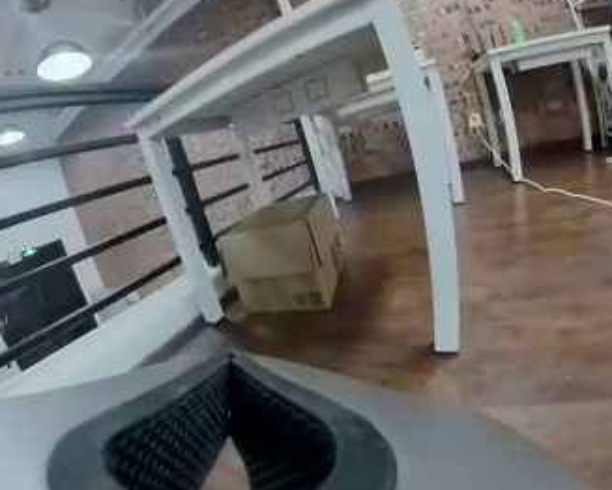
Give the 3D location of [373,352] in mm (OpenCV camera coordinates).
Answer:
(171, 262, 696)

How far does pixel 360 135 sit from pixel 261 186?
55.28 inches

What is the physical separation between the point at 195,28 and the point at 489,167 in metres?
3.103

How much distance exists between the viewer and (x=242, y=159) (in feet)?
4.019

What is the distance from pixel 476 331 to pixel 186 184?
1.165 m

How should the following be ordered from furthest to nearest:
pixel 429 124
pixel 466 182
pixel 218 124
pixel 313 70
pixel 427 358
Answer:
pixel 466 182, pixel 218 124, pixel 313 70, pixel 427 358, pixel 429 124

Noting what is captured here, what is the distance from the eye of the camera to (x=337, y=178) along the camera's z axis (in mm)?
2260

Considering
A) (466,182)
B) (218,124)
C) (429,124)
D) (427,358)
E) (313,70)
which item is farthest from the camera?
(466,182)

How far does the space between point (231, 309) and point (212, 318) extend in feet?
0.324

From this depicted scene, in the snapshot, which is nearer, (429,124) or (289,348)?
(429,124)

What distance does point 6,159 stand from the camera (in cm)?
49.9

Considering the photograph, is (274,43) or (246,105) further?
(246,105)

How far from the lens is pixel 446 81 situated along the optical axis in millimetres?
1966

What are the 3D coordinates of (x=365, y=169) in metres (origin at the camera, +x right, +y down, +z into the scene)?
(0.527, -0.641, 2.440)

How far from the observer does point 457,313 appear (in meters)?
0.584

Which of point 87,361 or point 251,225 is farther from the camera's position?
point 251,225

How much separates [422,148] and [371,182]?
2.024 m

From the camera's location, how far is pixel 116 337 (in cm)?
81.3

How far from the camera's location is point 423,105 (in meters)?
0.464

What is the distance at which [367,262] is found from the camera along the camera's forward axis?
118.9cm

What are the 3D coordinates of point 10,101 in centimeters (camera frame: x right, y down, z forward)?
(-83.7, -42.5, 48.2)

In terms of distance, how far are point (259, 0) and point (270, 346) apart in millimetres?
2920

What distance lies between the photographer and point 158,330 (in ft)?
2.997
